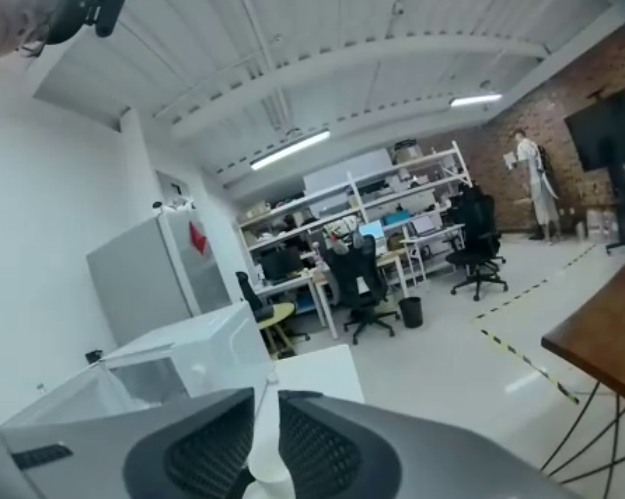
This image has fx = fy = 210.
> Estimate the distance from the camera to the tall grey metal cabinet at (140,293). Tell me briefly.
Somewhere near 2.5 ft.
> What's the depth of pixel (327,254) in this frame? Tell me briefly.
Depth: 7.0 ft.
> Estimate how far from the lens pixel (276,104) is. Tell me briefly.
About 8.1 ft.
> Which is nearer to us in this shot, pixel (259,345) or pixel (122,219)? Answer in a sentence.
That would be pixel (259,345).
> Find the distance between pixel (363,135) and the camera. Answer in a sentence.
The camera is 12.4 ft from pixel (363,135).
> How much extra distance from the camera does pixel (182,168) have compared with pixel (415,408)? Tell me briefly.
Around 2.7 ft, I think.
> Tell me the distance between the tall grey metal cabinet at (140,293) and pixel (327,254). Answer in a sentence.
My estimate is 5.5 ft.
